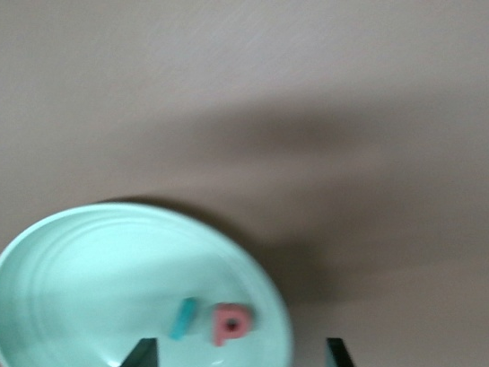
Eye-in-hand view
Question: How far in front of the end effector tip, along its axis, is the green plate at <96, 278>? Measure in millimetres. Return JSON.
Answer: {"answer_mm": 70}

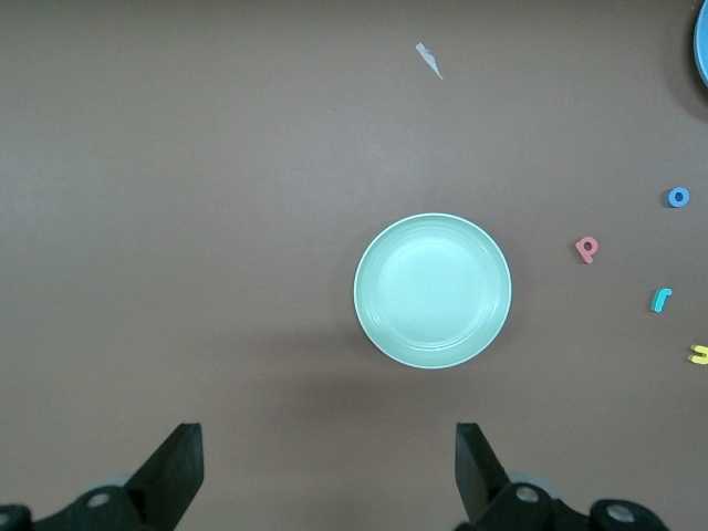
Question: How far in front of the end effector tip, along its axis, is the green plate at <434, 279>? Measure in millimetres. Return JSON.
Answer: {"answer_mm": 395}

